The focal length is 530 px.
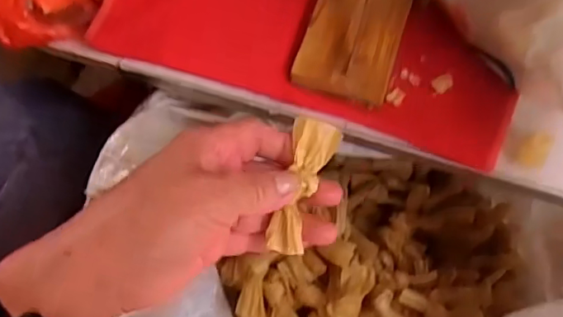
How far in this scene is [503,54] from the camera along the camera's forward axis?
322 mm

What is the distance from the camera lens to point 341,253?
15.92 inches

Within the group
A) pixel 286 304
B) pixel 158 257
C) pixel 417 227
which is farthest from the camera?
pixel 417 227

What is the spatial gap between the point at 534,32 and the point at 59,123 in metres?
0.338

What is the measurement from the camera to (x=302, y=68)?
0.329 m

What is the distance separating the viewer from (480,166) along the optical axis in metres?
0.322

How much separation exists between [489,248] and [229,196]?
0.326 meters

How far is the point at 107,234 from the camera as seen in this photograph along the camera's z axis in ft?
0.736

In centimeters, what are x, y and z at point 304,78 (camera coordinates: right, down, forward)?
(1.4, -5.0, 32.9)

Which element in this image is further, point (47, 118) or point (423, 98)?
point (47, 118)

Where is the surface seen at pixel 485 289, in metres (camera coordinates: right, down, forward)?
(0.182, 0.116, 0.472)

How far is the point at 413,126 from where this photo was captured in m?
0.332

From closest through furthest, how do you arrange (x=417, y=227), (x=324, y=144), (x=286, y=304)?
(x=324, y=144)
(x=286, y=304)
(x=417, y=227)

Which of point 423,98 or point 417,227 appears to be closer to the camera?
point 423,98

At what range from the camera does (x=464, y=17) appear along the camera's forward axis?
33.1cm

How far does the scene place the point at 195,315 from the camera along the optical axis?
389mm

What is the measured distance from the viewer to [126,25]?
342 millimetres

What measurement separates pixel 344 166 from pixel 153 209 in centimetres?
30.0

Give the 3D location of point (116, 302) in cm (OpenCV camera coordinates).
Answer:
(-7.3, 6.4, 23.5)

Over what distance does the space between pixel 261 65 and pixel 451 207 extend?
261 mm

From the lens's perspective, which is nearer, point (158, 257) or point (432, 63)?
point (158, 257)

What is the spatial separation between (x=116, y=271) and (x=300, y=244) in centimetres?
9.6

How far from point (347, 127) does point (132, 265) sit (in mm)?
164
